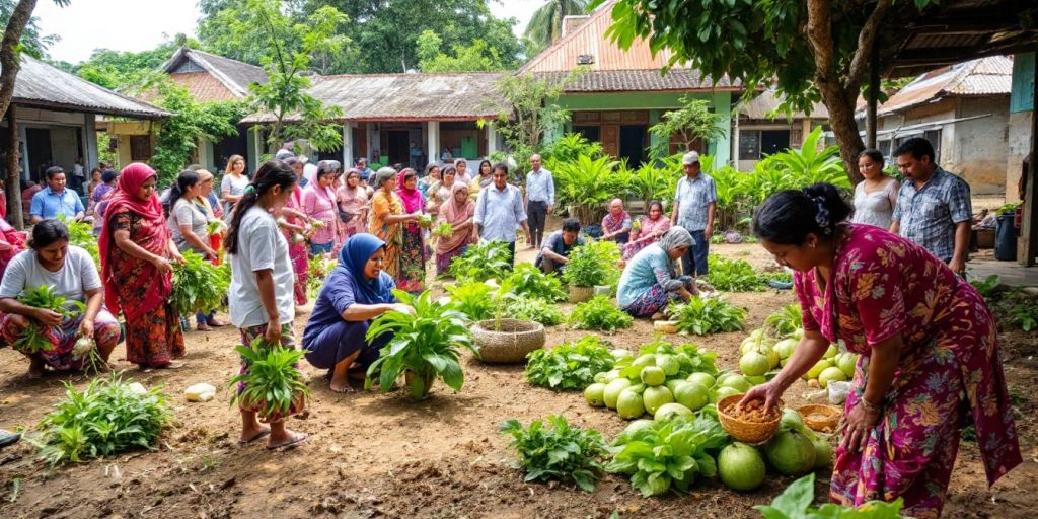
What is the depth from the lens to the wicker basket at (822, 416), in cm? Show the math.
Edges: (796, 410), (842, 416)
Physical size across the line of sight ≈ 25.2 cm
Size in pixels = √((842 - 796)² + (416 - 410)²) = 46 px
Focal length ≈ 740 px
Distance = focal length × physical size / size in pixels = 740 × 25.2 / 46 = 405.4 cm
